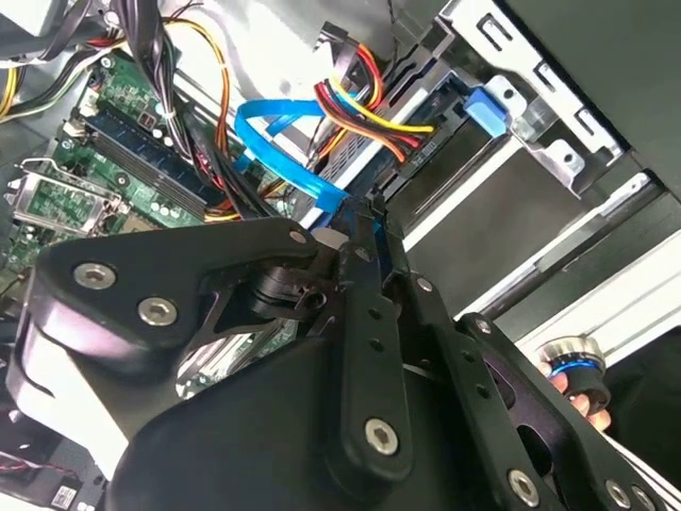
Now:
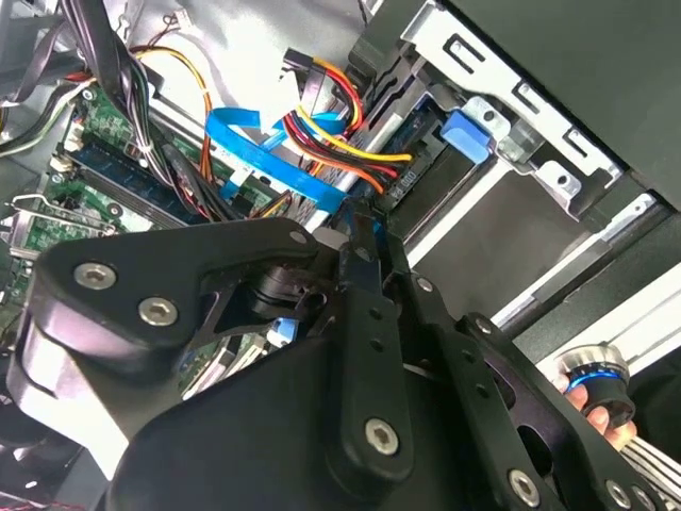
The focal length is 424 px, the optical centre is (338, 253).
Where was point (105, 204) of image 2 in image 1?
[113, 174]
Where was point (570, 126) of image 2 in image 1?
[582, 105]
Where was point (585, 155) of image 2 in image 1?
[592, 134]
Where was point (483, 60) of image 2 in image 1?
[511, 39]
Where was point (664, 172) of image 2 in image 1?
[660, 153]
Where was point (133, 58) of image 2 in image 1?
[163, 26]
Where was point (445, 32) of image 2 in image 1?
[480, 11]
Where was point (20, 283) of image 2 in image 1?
[18, 250]
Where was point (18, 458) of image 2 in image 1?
[13, 420]
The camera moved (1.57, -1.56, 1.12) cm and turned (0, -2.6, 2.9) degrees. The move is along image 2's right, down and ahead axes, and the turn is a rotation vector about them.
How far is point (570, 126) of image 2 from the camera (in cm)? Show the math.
Same point in image 1: (582, 105)
Lens distortion: small
Corrected for the turn = (582, 105) rotated by (0, 2.6, -2.9) degrees = (600, 88)
Parallax in y = 88 - 126 = -38 px
Pixels from centre = 88 - 253 = -165 px
Depth = (focal length * move down - pixels from centre * move ahead) / parallax = (424 * (-1.56) - (-165) * 1.12) / (-38) = (-661.44 - (-184.8)) / (-38) = -476.64 / (-38) = 12.5 cm
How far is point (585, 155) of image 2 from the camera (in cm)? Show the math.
Same point in image 1: (592, 134)
Lens distortion: small
Corrected for the turn = (592, 134) rotated by (0, 2.6, -2.9) degrees = (612, 117)
Parallax in y = 117 - 155 = -38 px
Pixels from centre = 117 - 253 = -136 px
Depth = (focal length * move down - pixels from centre * move ahead) / parallax = (424 * (-1.56) - (-136) * 1.12) / (-38) = (-661.44 - (-152.32)) / (-38) = -509.12 / (-38) = 13.4 cm
